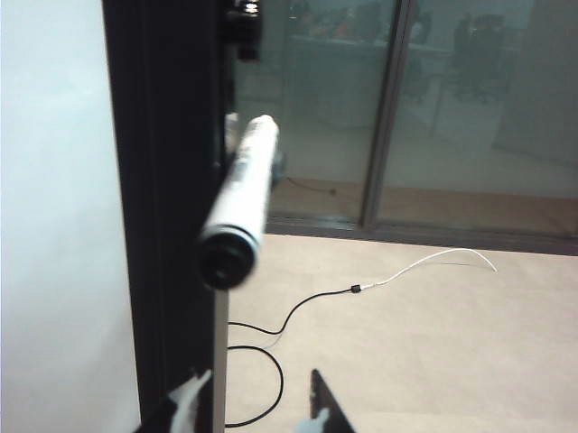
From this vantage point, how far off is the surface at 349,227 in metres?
1.69 m

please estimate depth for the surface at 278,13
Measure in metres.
1.35 m

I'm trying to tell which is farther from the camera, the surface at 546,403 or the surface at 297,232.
The surface at 297,232

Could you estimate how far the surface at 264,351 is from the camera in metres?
1.24 m

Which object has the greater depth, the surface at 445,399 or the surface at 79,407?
The surface at 445,399

